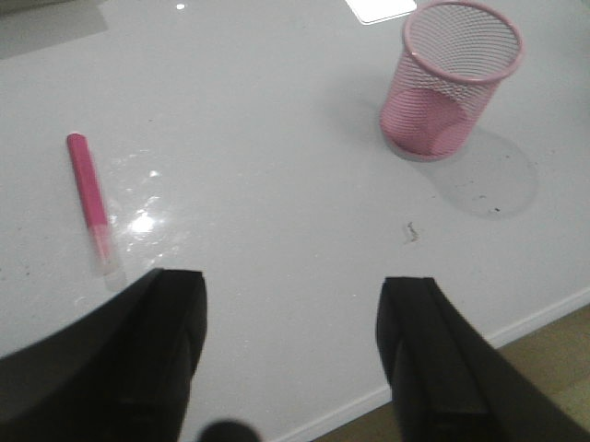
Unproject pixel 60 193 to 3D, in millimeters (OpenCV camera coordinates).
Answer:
(-192, -6, 372)

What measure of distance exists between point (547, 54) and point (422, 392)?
0.495m

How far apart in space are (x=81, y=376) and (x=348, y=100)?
0.390 meters

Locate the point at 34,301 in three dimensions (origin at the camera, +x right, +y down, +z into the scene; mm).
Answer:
(-187, 72, 326)

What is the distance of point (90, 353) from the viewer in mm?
75

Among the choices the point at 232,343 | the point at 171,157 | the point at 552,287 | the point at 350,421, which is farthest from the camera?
the point at 171,157

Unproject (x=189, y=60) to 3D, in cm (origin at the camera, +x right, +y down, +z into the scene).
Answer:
(-10.6, -14.0, 45.3)

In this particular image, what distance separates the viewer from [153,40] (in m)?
0.465

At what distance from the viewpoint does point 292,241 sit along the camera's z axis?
35.6cm

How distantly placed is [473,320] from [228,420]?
183mm

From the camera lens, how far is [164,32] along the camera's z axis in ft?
1.548

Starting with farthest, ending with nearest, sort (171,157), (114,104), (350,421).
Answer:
1. (114,104)
2. (171,157)
3. (350,421)

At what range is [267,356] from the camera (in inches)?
12.27

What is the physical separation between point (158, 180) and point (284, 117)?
12.7 centimetres

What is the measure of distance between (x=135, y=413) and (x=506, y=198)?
370mm

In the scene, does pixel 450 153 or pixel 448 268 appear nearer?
pixel 448 268

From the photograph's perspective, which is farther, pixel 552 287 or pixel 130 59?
pixel 130 59

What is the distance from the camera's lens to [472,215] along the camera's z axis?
0.373m

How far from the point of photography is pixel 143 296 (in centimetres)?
9.7

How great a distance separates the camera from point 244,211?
14.50 inches

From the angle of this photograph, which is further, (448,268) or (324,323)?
(448,268)

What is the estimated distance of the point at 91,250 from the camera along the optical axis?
13.66 inches

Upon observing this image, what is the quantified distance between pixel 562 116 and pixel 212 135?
327 millimetres
